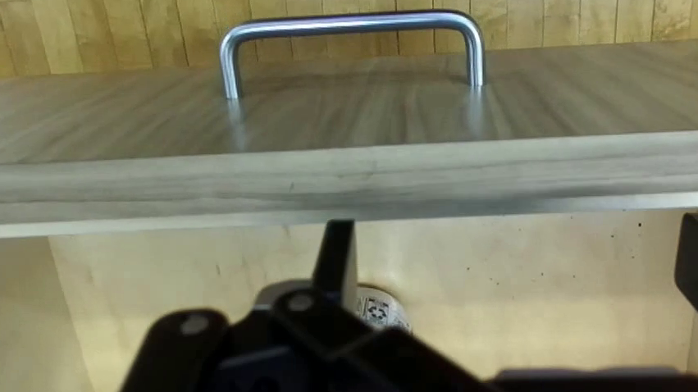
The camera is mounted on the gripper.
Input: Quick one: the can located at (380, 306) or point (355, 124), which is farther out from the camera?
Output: the can located at (380, 306)
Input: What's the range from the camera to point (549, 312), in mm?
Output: ~319 millimetres
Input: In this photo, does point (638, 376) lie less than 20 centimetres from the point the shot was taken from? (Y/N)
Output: Y
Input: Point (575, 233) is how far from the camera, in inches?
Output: ~11.8 inches
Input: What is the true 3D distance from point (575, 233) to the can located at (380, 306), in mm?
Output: ~109 millimetres
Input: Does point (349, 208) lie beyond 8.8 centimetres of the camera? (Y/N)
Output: Y
